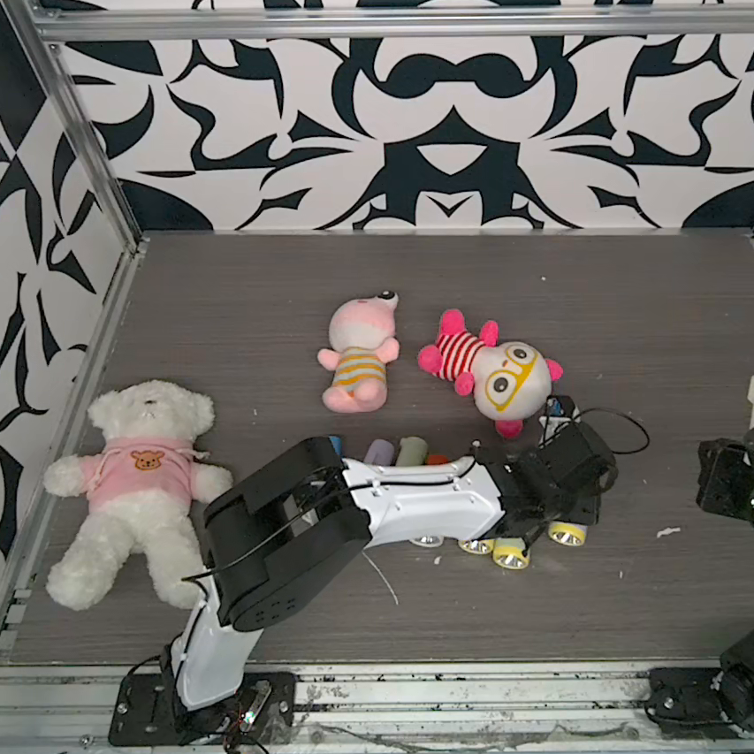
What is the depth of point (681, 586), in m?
0.846
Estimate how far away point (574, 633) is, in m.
0.811
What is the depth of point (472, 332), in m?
1.022
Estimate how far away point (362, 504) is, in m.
0.502
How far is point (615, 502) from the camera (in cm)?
90.6
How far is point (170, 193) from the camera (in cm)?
118.8
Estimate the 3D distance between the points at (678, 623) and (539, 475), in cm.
31.5
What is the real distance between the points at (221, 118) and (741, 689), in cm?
102.7
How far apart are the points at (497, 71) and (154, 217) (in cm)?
67.8
